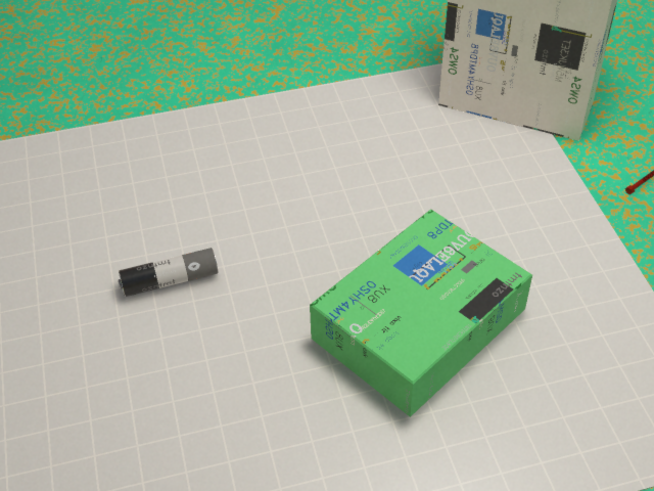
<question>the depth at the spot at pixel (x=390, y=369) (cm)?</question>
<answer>about 43.7cm</answer>
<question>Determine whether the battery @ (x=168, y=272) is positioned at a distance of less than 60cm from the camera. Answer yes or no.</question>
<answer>yes</answer>
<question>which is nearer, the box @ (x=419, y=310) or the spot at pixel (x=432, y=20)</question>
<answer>the box @ (x=419, y=310)</answer>
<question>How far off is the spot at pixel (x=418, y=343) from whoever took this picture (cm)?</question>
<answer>about 44.3cm</answer>
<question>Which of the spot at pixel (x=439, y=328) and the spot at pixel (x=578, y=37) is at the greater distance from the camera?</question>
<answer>the spot at pixel (x=578, y=37)</answer>
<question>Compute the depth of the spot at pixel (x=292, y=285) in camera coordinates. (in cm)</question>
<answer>about 50.6cm</answer>
